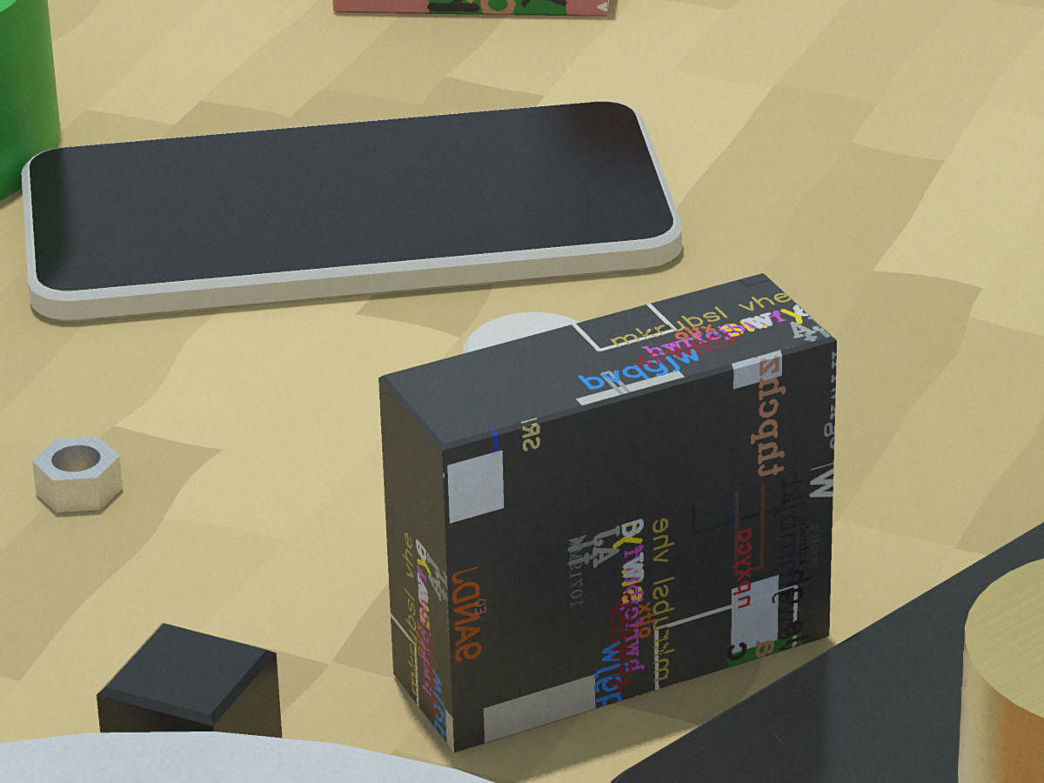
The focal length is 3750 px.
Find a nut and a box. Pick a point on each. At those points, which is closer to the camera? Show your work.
Nut: at (77, 474), depth ≈ 79.0 cm
Box: at (608, 507), depth ≈ 70.6 cm
Comparison: 70.6 < 79.0
Answer: box
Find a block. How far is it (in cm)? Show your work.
Position in the image: (193, 687)
Edges: (112, 677), (277, 682)
Span in pixels = sqrt((277 - 112)^2 + (682 - 677)^2) = 165 px
Physical span ≈ 3.2 cm
Depth = focal length * physical span / span in pixels = 3750 * 3.2 / 165 = 72.7 cm
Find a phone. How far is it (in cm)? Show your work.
Position in the image: (344, 210)
Edges: (25, 238), (666, 180)
Span in pixels = sqrt((666 - 25)^2 + (238 - 180)^2) = 644 px
Physical span ≈ 15.2 cm
Depth = focal length * physical span / span in pixels = 3750 * 15.2 / 644 = 88.5 cm
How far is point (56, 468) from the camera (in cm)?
79.2
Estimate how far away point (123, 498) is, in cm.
79.7
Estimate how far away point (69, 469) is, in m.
0.802
